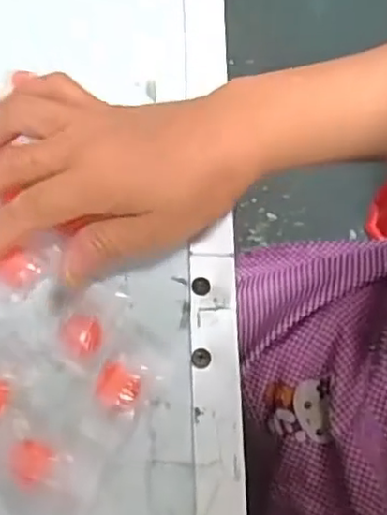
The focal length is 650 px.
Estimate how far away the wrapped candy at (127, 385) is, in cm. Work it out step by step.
Edge pixels: (122, 356), (122, 415)
Actual span: about 3.0 cm
Span in the image = 415 - 356 = 59 px
Distance = focal length * actual span / span in the image = 650 * 3.0 / 59 = 33.1 cm
